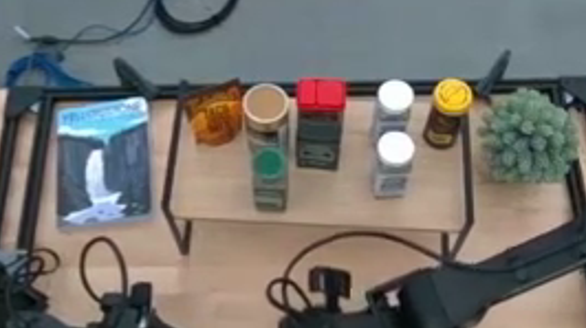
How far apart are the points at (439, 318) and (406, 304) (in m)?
0.036
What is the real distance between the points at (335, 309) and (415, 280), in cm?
16.8
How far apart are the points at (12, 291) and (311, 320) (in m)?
0.378
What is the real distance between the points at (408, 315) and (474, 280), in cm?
7.3
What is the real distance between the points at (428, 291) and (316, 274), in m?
0.183
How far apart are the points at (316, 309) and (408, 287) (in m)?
0.166
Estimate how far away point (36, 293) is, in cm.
86.1
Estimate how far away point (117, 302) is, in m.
0.835
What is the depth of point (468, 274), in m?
0.686
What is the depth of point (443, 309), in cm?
68.0
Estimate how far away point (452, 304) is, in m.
0.679
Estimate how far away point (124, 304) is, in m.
0.835
